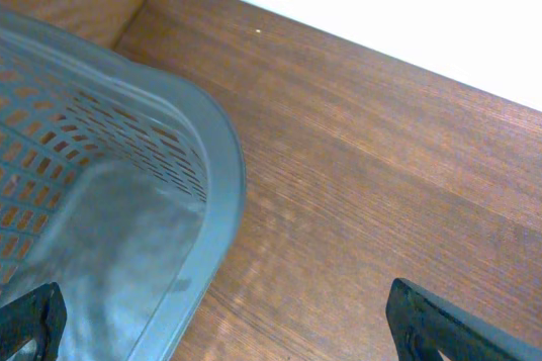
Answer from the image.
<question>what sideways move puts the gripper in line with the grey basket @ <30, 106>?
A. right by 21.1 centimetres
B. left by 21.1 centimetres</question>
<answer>B</answer>
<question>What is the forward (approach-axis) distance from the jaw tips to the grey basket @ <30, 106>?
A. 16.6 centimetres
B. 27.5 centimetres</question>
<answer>B</answer>
